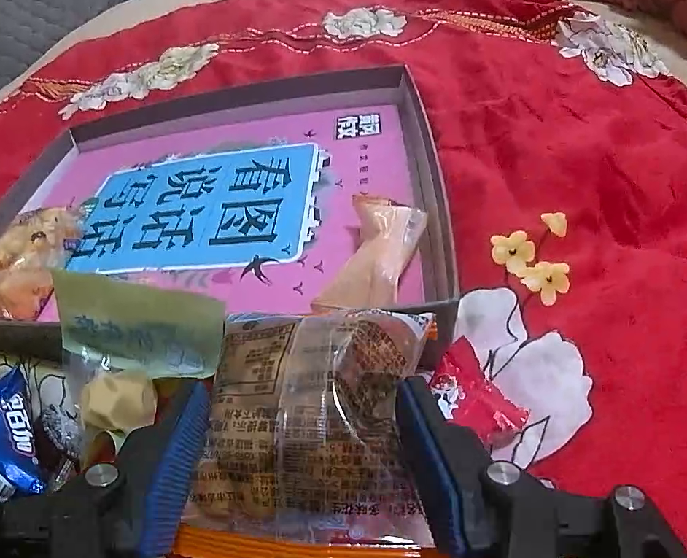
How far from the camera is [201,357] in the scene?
156mm

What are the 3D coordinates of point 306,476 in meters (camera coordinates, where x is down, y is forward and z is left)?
(0.048, 0.100, 0.008)

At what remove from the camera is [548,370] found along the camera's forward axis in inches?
6.02

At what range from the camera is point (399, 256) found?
6.93 inches

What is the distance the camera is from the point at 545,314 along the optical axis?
6.98 inches

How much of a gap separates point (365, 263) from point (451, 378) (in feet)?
0.18

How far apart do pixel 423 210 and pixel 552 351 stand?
9.4 centimetres

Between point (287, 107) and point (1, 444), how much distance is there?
0.29 meters

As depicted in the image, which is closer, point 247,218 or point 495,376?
point 495,376

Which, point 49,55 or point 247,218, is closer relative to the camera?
point 247,218

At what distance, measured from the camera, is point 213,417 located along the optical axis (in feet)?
0.36

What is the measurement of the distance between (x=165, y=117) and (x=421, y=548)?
0.35 m

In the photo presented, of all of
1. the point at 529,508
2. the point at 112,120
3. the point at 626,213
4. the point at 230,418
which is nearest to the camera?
the point at 529,508

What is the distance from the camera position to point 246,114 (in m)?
0.33

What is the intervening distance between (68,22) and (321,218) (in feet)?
3.50

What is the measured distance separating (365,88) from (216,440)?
0.28 m

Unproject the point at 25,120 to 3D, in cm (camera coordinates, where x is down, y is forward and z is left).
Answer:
(-20.0, 43.4, 39.6)

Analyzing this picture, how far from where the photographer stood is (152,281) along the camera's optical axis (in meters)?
0.22

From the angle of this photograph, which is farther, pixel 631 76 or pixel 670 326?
pixel 631 76

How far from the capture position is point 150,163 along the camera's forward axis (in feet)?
1.01

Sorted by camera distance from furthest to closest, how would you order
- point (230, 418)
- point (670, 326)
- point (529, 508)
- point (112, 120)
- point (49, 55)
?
point (49, 55)
point (112, 120)
point (670, 326)
point (230, 418)
point (529, 508)

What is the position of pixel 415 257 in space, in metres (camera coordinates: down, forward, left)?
(-0.010, 0.200, -0.032)

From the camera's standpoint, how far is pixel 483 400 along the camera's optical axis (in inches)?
5.69
